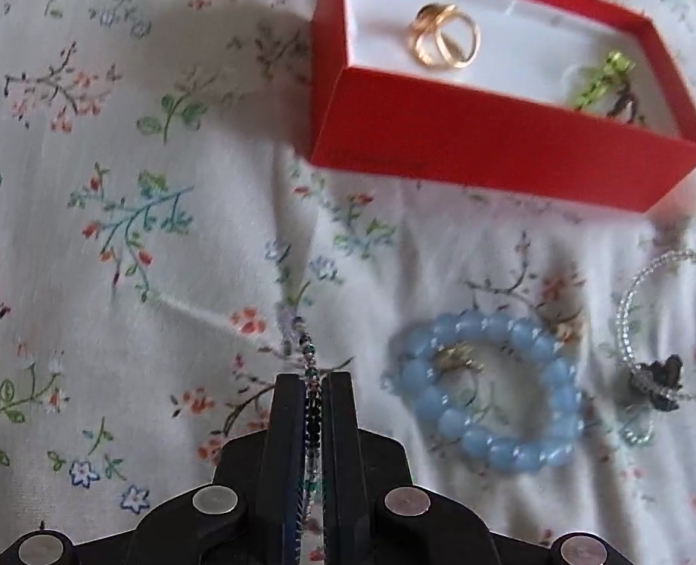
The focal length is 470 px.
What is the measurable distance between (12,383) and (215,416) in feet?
0.228

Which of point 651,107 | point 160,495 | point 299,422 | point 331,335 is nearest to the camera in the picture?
point 299,422

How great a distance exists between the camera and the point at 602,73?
0.798 feet

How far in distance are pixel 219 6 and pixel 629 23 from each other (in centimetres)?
21.9

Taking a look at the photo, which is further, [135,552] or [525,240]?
[525,240]

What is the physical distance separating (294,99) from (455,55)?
0.236ft

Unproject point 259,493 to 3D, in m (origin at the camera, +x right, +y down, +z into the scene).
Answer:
(-0.014, 0.034, 0.084)

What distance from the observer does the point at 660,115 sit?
0.240m

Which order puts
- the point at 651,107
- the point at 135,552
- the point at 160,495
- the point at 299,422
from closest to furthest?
the point at 135,552 → the point at 299,422 → the point at 160,495 → the point at 651,107

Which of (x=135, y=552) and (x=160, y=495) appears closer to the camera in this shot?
(x=135, y=552)

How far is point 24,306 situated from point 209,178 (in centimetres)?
8.4

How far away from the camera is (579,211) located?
245 mm

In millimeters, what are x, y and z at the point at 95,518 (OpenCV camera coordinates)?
(-77, 75, 149)

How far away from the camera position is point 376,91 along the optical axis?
18.4 cm

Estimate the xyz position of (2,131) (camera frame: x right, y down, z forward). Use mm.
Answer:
(-143, -60, 191)

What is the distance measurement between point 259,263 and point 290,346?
0.032 m

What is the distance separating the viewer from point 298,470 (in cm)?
9.2

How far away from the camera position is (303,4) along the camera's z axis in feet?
0.839

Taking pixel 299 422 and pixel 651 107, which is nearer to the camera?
pixel 299 422

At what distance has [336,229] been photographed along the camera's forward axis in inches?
8.34

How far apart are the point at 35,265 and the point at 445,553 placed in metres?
0.168

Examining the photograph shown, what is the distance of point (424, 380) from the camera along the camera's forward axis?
19.9cm

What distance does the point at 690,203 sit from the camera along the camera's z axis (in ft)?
0.865
